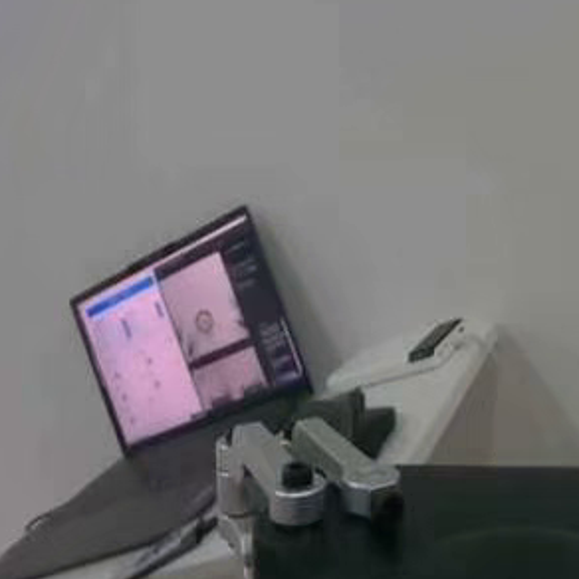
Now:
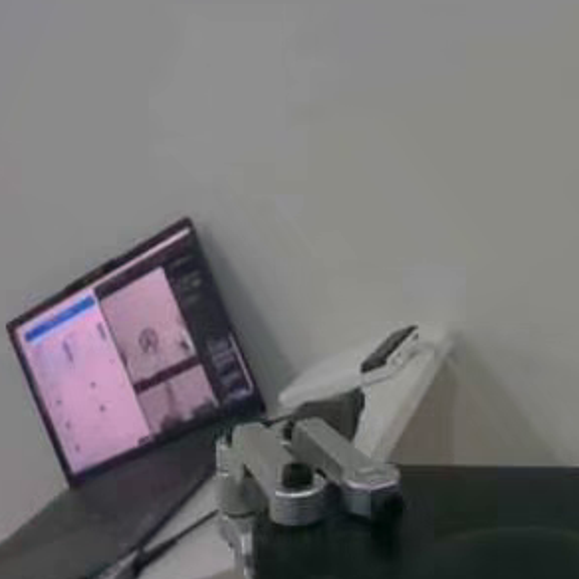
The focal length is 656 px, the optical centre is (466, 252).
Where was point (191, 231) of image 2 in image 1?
[247, 218]
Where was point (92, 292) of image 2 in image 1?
[151, 273]
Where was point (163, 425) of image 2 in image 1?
[214, 402]
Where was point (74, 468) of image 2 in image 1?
[129, 439]
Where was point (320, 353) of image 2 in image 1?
[369, 340]
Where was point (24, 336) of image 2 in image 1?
[86, 311]
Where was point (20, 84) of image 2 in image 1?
[93, 72]
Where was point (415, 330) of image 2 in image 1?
[461, 322]
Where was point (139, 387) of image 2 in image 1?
[193, 365]
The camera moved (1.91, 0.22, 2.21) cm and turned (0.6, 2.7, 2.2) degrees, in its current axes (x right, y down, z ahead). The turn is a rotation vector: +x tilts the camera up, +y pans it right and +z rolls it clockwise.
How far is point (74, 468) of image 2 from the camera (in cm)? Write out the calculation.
Match in image 1: (129, 439)
Lens distortion: small
With the camera's turn undone = (129, 439) rotated by (-0.6, -2.7, -2.2) degrees = (96, 465)
Disparity in x = 96 - 74 = 22 px
Pixels from centre = 96 - 466 = -370 px
Depth = (focal length * move right - pixels from centre * move ahead) / disparity = (656 * 1.91 - (-370) * 2.21) / 22 = (1252.96 - (-817.7)) / 22 = 2070.66 / 22 = 94.1 cm
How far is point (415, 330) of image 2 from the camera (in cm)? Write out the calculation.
Match in image 1: (461, 322)
Lens distortion: small
With the camera's turn undone = (461, 322) rotated by (-0.6, -2.7, -2.2) degrees = (433, 330)
Disparity in x = 433 - 415 = 18 px
Pixels from centre = 433 - 466 = -33 px
Depth = (focal length * move right - pixels from centre * move ahead) / disparity = (656 * 1.91 - (-33) * 2.21) / 18 = (1252.96 - (-72.93)) / 18 = 1325.89 / 18 = 73.7 cm
